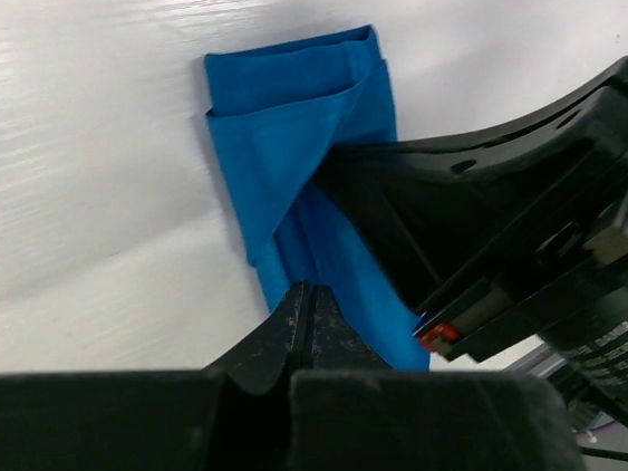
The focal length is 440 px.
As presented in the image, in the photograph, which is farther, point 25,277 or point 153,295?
point 153,295

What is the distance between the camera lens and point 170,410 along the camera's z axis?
3.2 cm

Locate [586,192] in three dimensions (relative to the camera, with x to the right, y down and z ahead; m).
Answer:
(0.067, -0.011, 0.105)

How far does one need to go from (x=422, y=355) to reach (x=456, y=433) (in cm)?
22.7

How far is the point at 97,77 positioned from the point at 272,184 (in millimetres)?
72

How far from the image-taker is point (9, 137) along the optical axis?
14.8 cm

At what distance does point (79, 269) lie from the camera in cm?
17.3

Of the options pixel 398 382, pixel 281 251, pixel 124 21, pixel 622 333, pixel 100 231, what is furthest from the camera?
pixel 281 251

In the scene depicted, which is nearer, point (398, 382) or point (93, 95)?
point (398, 382)

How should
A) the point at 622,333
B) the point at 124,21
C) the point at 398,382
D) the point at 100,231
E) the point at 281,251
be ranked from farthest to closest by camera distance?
1. the point at 281,251
2. the point at 100,231
3. the point at 124,21
4. the point at 622,333
5. the point at 398,382

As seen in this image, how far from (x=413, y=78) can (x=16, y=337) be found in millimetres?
206

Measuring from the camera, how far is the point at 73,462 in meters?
0.030

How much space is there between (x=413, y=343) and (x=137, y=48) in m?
0.192

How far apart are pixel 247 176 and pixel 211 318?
0.075 meters

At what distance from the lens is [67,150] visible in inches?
6.17

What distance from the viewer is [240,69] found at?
6.52 inches

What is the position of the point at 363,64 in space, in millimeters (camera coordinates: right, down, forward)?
(20, -70, 179)

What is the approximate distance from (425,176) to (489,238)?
0.096 feet

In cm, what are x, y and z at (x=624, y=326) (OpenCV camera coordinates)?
(8.8, 2.6, 11.9)

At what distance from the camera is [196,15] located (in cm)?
16.0

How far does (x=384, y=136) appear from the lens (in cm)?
20.0

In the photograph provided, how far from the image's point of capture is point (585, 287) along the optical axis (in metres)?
0.106
